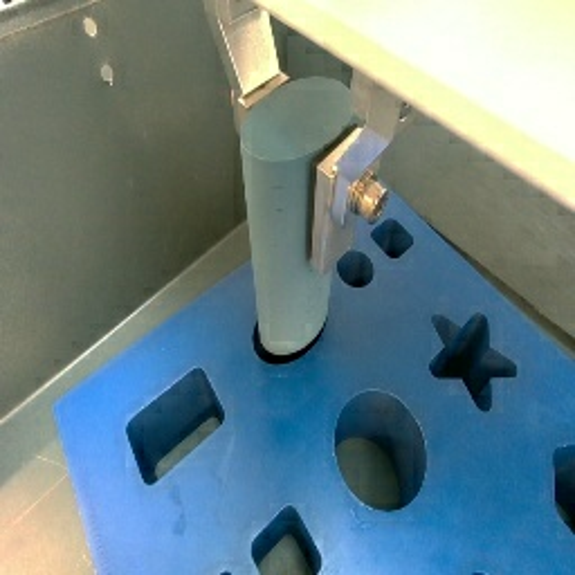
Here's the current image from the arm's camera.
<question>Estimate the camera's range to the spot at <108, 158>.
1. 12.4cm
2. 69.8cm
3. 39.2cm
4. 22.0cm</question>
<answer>4</answer>
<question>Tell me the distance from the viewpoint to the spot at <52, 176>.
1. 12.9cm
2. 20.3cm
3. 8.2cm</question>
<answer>2</answer>
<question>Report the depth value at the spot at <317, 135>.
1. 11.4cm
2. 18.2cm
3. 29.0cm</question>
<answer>1</answer>
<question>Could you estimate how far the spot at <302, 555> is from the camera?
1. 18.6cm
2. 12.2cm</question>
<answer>1</answer>
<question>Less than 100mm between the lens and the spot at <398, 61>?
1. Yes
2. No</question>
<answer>1</answer>
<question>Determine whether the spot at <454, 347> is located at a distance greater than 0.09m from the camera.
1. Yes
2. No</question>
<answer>1</answer>
